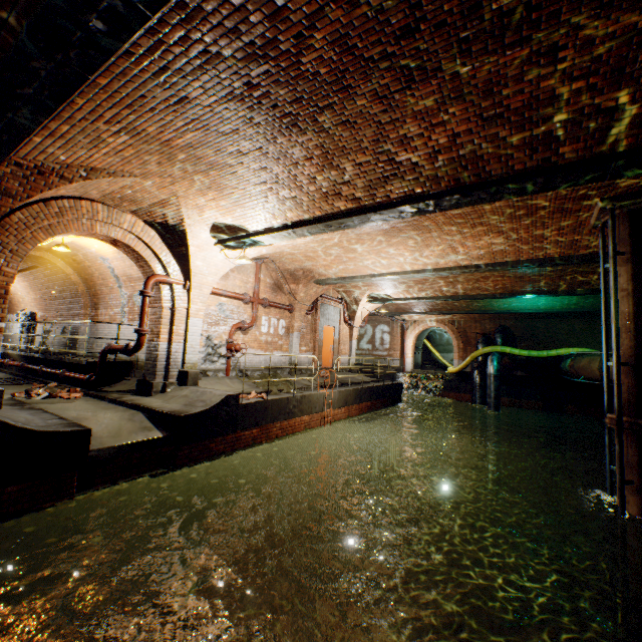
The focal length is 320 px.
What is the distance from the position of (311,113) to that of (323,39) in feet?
3.82

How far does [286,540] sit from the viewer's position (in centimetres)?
970

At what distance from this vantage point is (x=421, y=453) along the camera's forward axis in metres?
21.2

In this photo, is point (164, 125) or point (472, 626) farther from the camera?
point (472, 626)

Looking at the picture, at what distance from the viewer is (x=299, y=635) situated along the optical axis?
24.2 ft

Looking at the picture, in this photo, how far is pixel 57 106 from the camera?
400 cm

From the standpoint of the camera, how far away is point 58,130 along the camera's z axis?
4.78 metres

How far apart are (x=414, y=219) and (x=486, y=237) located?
250cm

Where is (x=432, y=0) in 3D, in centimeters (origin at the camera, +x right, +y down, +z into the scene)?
(104, -298, 298)

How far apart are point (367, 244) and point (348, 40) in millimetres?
6443

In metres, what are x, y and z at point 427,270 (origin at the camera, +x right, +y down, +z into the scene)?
(3.58, -1.70, 10.76)

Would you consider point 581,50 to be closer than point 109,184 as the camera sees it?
Yes

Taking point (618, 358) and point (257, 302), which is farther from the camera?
point (257, 302)

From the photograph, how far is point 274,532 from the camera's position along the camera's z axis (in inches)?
375

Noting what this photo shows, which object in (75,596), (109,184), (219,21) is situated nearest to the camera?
(219,21)

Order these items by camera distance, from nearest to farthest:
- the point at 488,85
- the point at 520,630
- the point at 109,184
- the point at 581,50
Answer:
the point at 581,50 → the point at 488,85 → the point at 109,184 → the point at 520,630

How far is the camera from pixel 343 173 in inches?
227

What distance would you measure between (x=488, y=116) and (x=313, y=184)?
304cm

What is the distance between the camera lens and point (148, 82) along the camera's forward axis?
12.7 ft

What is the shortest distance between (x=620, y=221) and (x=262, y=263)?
1002 centimetres

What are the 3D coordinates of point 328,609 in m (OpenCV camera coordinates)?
(0.19, 7.36, 8.19)

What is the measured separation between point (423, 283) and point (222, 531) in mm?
11672

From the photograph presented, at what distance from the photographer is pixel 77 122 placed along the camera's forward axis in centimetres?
461
